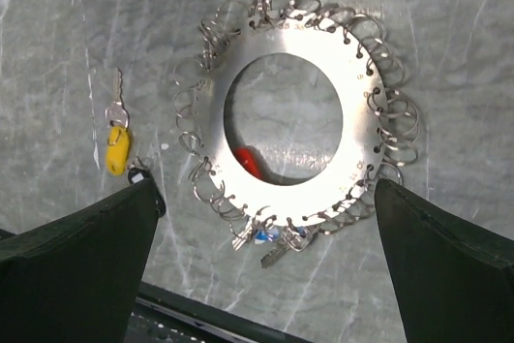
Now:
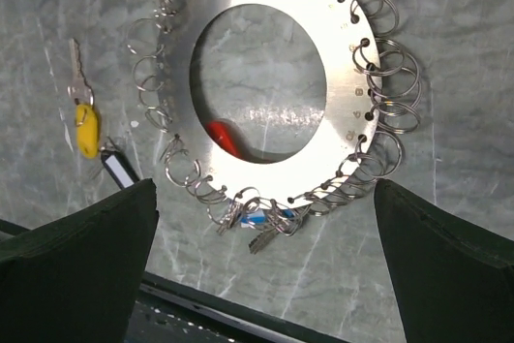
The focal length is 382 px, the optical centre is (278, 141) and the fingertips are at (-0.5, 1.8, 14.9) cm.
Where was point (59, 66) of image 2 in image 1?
[99, 91]
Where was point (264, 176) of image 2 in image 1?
[282, 197]
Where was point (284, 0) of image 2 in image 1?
[312, 53]
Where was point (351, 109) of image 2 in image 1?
[363, 143]
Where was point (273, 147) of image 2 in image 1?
[291, 173]
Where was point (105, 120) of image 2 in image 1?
[136, 142]
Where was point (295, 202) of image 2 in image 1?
[309, 220]
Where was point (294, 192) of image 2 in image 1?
[308, 211]
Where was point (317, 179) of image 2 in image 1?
[329, 201]
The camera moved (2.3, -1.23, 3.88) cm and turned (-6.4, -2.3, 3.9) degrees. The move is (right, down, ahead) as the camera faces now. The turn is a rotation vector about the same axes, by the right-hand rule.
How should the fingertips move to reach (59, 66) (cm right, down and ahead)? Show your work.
In image 1: (99, 91)
Lens distortion: small
Without the rotation = (99, 91) rotated by (6.4, 2.3, -3.9) degrees = (110, 60)
Parallax in x = 110 - 59 = 51 px
Pixels from centre = 110 - 278 = -168 px
Depth = (focal length * move right - pixels from centre * move ahead) / parallax = (382 * 2.3 - (-168) * 3.88) / 51 = (878.6 - (-651.84)) / 51 = 1530.44 / 51 = 30.0 cm
Right of the camera: about -17.4 cm
Down from the camera: about -5.9 cm
Offset = (right, down, depth) - fingertips = (-17.4, -5.9, 30.0) - (-0.5, 1.8, 14.9) = (-16.9, -7.7, 15.1) cm
Is that point where the fingertips would close? no
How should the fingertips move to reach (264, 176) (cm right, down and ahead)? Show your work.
In image 1: (282, 197)
Lens distortion: small
Without the rotation = (282, 197) rotated by (6.4, 2.3, -3.9) degrees = (300, 153)
Parallax in x = 300 - 264 = 36 px
Pixels from centre = 300 - 278 = 22 px
Depth = (focal length * move right - pixels from centre * move ahead) / parallax = (382 * 2.3 - 22 * 3.88) / 36 = (878.6 - 85.36) / 36 = 793.24 / 36 = 22.0 cm
Right of the camera = (x - centre x) * depth / focal length = (264 - 278) * 22.0 / 382 = -0.8 cm
Down from the camera = (y - centre y) * depth / focal length = (176 - 141) * 22.0 / 382 = 2.0 cm
Offset = (right, down, depth) - fingertips = (-0.8, 2.0, 22.0) - (-0.5, 1.8, 14.9) = (-0.3, 0.2, 7.1) cm
Is that point where the fingertips would close? no
